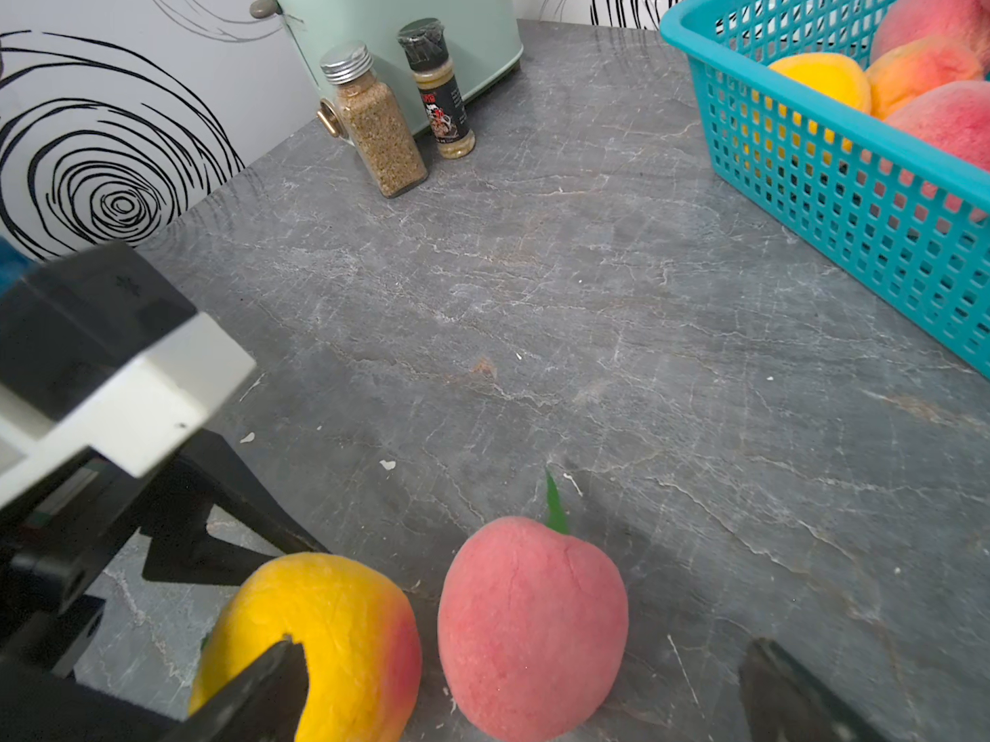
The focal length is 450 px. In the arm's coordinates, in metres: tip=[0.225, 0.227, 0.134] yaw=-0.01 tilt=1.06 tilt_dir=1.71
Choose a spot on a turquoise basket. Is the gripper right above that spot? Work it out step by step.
Turquoise basket: at (873, 139)
Spot straight below the gripper: (579, 634)
Offset right in the image ≈ 0.140 m
Offset up in the image ≈ 0.168 m
Image right, in the arm's axes = (cos(yaw), sin(yaw)) = (cos(-0.01), sin(-0.01)) = (1.000, -0.010)
Image up, in the arm's axes = (-sin(yaw), cos(yaw)) = (0.010, 1.000)
Move = offset right × image right + offset up × image up = 0.140 × (1.000, -0.010) + 0.168 × (0.010, 1.000) = (0.142, 0.167) m
Target = tip + move = (0.225, 0.227) + (0.142, 0.167) = (0.367, 0.394) m
Distance to move = √(0.142² + 0.167²) = 0.219 m
Lined up (within 0.02 m)? 0.219 ≥ 0.02, so no
